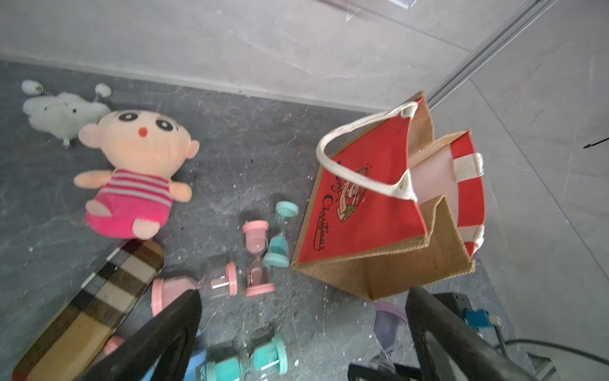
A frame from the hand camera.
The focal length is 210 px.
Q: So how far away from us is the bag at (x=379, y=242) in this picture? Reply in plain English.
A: From the look of it, the bag is 0.251 metres from the camera.
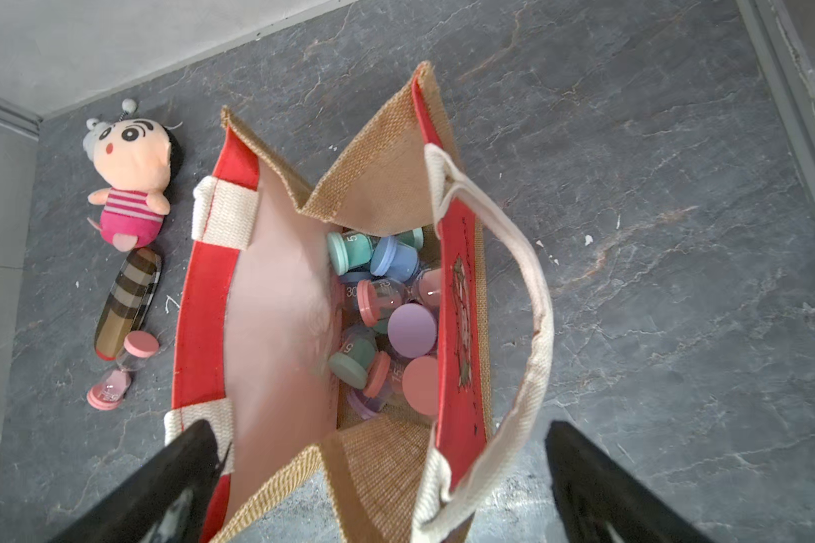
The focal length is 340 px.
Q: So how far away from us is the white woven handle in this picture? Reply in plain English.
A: From the look of it, the white woven handle is 0.141 metres from the camera.
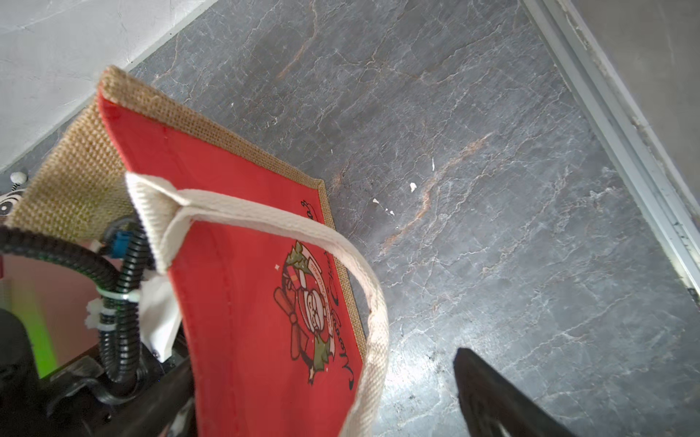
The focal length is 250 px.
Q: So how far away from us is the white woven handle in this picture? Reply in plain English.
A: From the look of it, the white woven handle is 0.086 metres from the camera.
